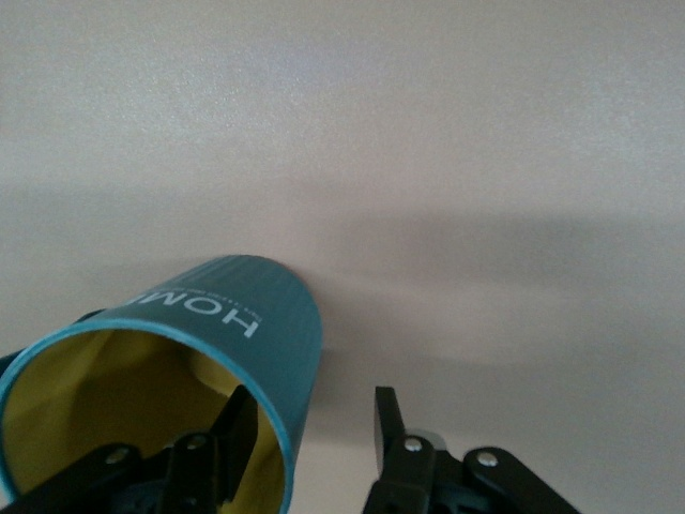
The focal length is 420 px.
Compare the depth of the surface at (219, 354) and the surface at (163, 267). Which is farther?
surface at (163, 267)

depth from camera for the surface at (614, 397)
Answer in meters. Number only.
0.198

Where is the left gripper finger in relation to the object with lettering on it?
Partly inside its open end.

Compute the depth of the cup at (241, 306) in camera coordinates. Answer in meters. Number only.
0.136

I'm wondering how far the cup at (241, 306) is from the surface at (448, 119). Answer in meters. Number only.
0.116

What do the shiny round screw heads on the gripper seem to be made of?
Metal.

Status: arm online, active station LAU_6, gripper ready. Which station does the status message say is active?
The active station is LAU_6.

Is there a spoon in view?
No, there isn't.

